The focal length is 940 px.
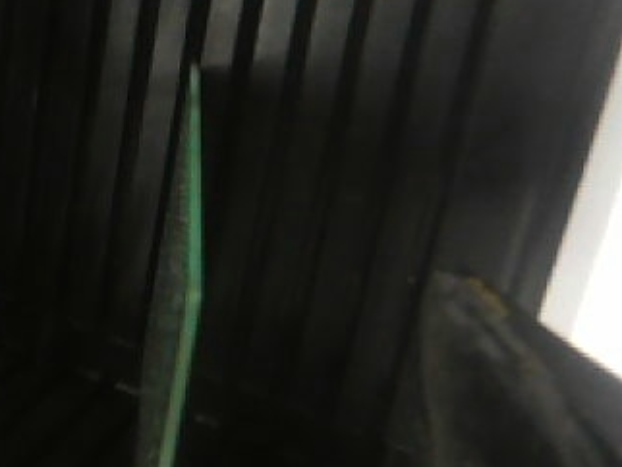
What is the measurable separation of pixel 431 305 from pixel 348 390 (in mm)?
69

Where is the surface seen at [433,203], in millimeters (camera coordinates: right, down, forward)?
(21, -5, 164)

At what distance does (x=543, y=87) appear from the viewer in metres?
0.152

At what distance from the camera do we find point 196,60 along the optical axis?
0.168 meters

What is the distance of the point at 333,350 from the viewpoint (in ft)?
0.585

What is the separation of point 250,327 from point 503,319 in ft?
0.278

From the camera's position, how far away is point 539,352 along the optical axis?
0.098 metres

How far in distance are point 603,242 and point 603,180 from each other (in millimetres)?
12

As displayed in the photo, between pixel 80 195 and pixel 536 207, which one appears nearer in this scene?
pixel 536 207

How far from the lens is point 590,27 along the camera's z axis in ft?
0.481

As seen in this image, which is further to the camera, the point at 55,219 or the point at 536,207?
the point at 55,219

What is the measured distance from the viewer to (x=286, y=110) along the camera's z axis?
166 millimetres

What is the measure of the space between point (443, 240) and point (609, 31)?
0.139 feet

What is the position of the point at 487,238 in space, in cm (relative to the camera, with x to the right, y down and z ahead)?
(2.9, 0.0, 16.3)

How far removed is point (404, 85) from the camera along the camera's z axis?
15.9 centimetres

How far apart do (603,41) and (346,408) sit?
0.257 ft

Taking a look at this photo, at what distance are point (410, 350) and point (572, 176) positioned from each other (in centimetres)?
4.1

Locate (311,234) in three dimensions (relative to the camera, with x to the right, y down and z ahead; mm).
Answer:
(0, 0, 173)

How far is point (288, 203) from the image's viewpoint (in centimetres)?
17.1

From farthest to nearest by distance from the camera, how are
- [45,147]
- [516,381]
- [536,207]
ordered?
[45,147] → [536,207] → [516,381]

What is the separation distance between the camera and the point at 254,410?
7.36 inches

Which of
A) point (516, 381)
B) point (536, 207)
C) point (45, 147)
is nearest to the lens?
point (516, 381)

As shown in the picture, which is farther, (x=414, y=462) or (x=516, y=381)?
(x=414, y=462)
